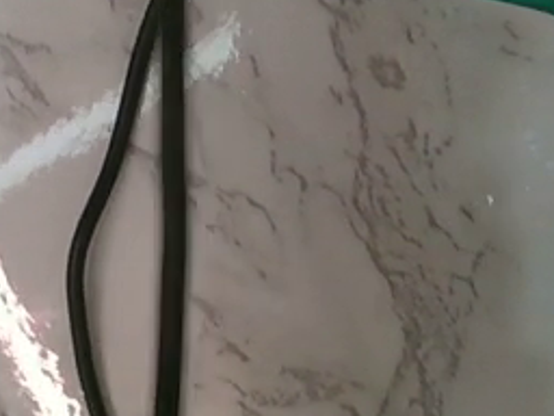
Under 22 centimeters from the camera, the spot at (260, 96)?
Yep
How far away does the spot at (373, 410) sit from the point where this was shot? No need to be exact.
13 centimeters
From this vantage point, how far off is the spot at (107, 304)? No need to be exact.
13 centimeters
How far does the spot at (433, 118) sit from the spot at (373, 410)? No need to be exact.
4 centimeters
